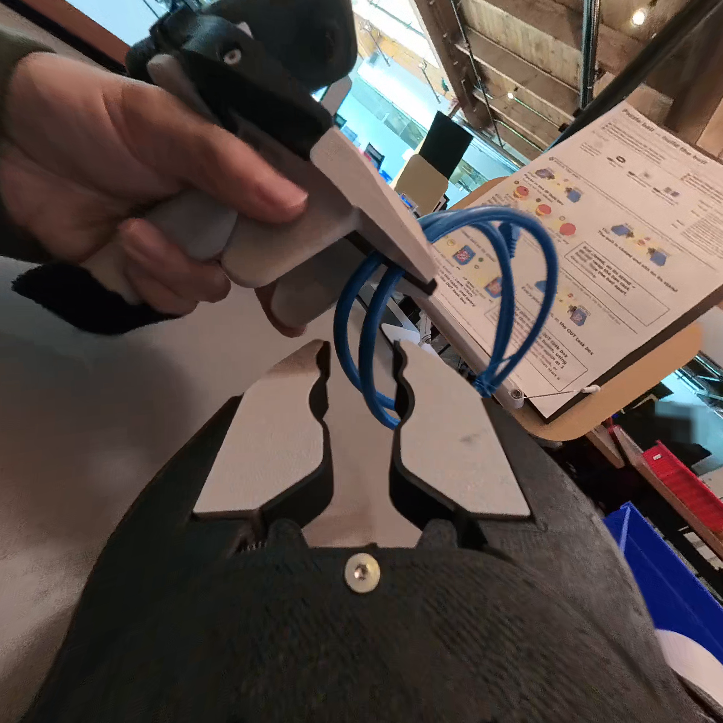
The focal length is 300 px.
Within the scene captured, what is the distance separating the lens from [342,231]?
0.10 metres

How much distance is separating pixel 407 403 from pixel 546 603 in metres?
0.06

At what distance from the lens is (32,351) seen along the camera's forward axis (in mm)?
154

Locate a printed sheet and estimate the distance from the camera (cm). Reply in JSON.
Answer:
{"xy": [586, 254], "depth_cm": 39.3}

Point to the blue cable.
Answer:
(341,317)

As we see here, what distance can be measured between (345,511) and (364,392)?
0.13 m

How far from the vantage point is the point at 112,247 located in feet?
0.42

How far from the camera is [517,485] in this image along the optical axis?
6.8 cm

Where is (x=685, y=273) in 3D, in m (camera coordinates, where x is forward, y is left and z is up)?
(0.368, -0.393, 0.107)

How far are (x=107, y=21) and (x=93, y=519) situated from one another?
79.3 cm

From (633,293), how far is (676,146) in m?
0.26

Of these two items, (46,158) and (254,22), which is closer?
(46,158)

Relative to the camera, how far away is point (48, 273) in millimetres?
126

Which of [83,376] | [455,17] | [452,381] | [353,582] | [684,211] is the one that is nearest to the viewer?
[353,582]

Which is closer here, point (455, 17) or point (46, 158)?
point (46, 158)

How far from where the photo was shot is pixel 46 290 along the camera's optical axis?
12.8 centimetres

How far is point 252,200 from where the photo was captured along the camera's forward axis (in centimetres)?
9.7

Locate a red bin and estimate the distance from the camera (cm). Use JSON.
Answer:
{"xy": [681, 481], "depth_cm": 125.5}

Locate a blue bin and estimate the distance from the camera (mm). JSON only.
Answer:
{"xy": [665, 567], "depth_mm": 333}

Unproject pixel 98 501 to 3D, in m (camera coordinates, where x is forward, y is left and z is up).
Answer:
(0.132, 0.115, -0.061)

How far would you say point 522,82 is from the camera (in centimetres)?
487.2
